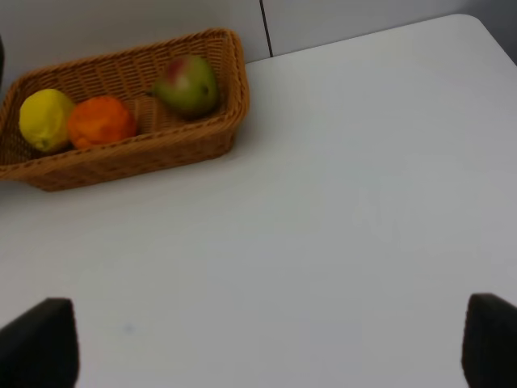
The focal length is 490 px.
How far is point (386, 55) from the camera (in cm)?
61.5
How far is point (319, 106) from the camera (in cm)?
57.8
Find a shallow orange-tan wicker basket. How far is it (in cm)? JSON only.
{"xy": [167, 141], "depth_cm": 49.4}
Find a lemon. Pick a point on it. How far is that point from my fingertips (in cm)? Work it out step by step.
Where the fingertips would meet: at (276, 322), depth ~ 12.0 cm
Lemon: at (45, 111), depth ~ 55.9 cm
Forward = object depth - fingertip depth = 55.9 - 12.0 = 43.9 cm
Right of the fingertips ~ -24.5 cm
Down from the fingertips ~ -12.9 cm
Total distance = sqrt(forward**2 + right**2 + down**2) = sqrt(43.9**2 + (-24.5)**2 + (-12.9)**2) = 51.9 cm
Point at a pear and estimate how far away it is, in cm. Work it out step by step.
Position in the image: (186, 86)
Edge pixels: (166, 67), (215, 105)
Size in the image = sqrt((215 - 166)**2 + (105 - 67)**2) = 62 px
Actual size ~ 7.0 cm
Depth = focal length * actual size / size in the image = 490 * 7.0 / 62 = 55.3 cm
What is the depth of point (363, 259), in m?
0.43
